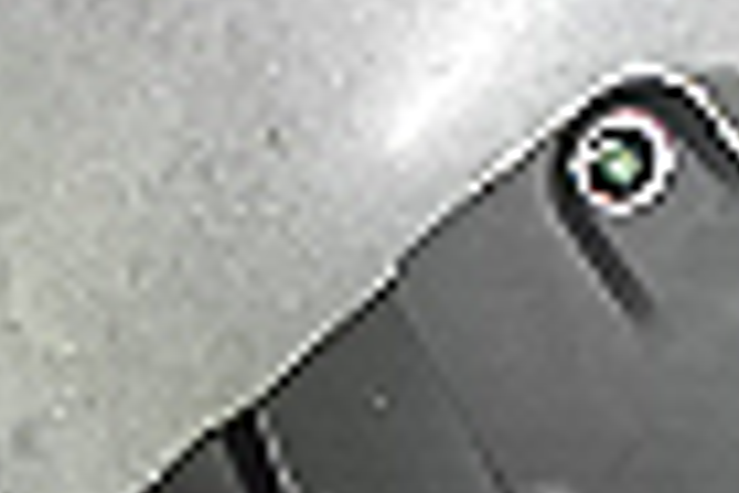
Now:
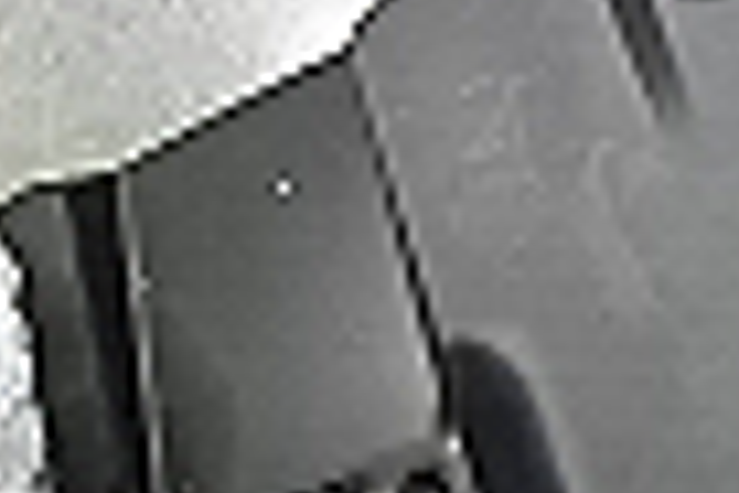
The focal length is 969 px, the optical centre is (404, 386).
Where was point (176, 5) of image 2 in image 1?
[268, 228]
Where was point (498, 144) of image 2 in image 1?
[517, 346]
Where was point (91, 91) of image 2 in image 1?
[218, 309]
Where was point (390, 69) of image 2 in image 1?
[428, 301]
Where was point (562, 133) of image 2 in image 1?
[559, 331]
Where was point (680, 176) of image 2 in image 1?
[650, 348]
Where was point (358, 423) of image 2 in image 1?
out of view
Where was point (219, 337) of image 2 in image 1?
out of view
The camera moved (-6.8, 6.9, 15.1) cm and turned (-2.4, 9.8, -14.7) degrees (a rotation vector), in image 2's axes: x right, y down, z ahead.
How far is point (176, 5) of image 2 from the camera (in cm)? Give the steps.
Match in image 1: (268, 228)
Lens distortion: small
Corrected for the turn = (268, 228) rotated by (2.4, -9.8, 14.7) degrees = (146, 127)
Disparity in y = 127 − 5 = 122 px
Pixels from centre = 127 − 386 = -259 px
Depth = (focal length × move down − pixels from centre × move ahead) ÷ disparity = (969 × 6.9 − (-259) × 15.1) ÷ 122 = (6686.1 − (-3910.9)) ÷ 122 = 10597 ÷ 122 = 86.9 cm
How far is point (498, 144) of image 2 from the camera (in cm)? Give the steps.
Match in image 1: (517, 346)
Lens distortion: small
Corrected for the turn = (517, 346) rotated by (2.4, -9.8, 14.7) degrees = (364, 315)
Disparity in y = 315 − 144 = 171 px
Pixels from centre = 315 − 386 = -71 px
Depth = (focal length × move down − pixels from centre × move ahead) ÷ disparity = (969 × 6.9 − (-71) × 15.1) ÷ 171 = (6686.1 − (-1072.1)) ÷ 171 = 7758.2 ÷ 171 = 45.4 cm
